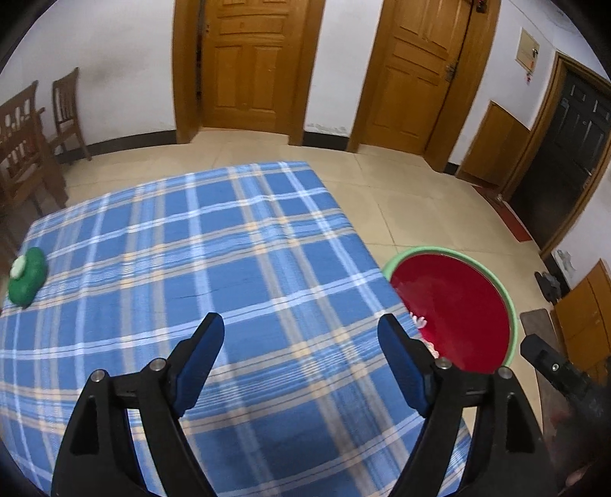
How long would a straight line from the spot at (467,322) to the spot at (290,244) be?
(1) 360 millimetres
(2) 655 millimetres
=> (1)
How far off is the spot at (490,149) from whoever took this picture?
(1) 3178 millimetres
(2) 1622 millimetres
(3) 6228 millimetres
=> (2)
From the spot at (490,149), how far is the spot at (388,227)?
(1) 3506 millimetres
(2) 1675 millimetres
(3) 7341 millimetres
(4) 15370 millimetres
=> (2)
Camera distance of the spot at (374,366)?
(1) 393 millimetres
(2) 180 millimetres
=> (2)
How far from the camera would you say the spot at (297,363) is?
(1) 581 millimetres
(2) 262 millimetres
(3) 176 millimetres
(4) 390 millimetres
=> (3)
